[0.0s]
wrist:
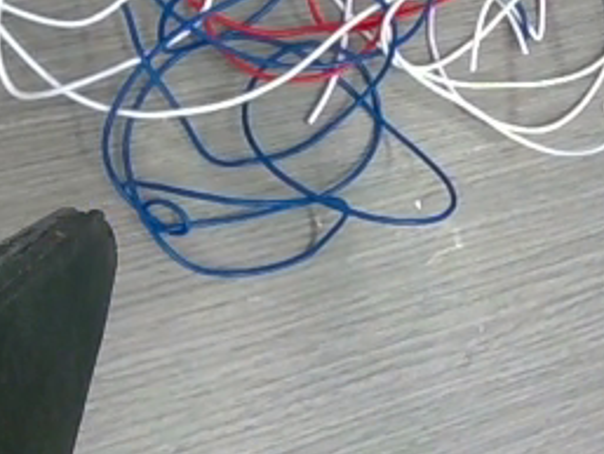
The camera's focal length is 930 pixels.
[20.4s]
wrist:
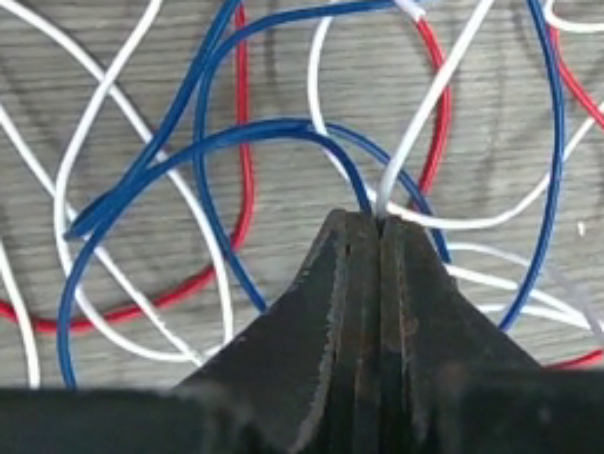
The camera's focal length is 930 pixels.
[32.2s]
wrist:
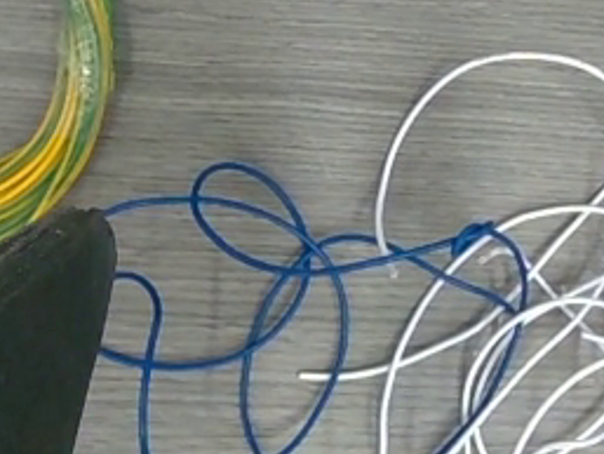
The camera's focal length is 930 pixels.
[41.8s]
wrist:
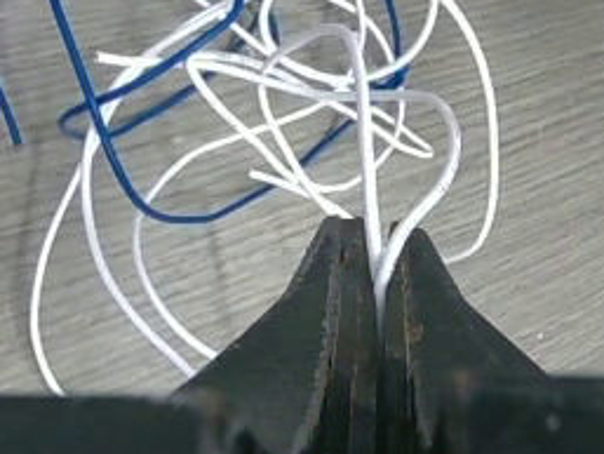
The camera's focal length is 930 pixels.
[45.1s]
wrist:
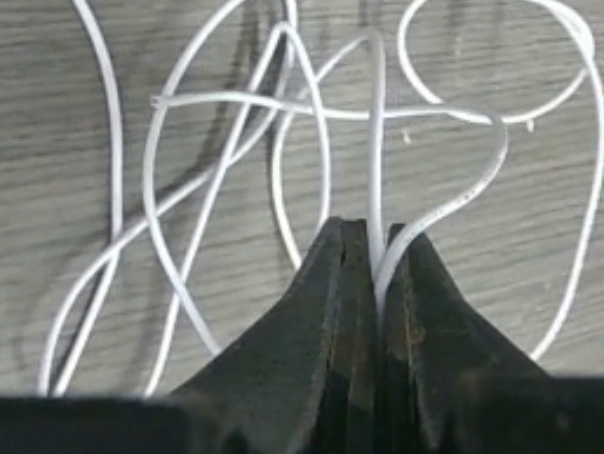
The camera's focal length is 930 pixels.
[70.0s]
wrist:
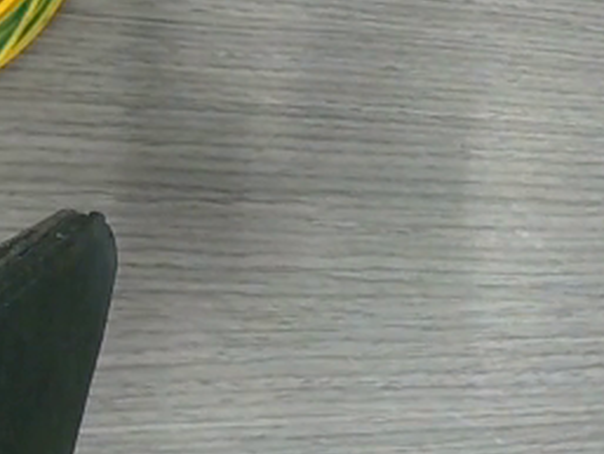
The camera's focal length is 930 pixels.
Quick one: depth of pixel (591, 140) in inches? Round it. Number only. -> 9
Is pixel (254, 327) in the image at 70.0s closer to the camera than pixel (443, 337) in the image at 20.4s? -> No.
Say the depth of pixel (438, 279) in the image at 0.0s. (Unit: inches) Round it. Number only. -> 12
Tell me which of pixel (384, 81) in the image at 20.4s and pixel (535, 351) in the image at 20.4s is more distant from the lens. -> pixel (535, 351) in the image at 20.4s
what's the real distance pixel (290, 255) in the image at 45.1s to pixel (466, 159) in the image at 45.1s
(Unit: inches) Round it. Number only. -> 2
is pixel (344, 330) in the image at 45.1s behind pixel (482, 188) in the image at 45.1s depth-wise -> No.
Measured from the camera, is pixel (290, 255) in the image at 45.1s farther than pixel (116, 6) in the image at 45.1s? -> Yes.
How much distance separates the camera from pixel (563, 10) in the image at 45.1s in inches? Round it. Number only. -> 8
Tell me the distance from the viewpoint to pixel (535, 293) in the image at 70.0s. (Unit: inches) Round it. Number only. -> 9
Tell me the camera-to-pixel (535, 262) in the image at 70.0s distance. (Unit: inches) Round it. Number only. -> 9
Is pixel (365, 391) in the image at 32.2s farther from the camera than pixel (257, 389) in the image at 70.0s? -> Yes.
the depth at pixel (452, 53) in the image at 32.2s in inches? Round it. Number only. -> 10
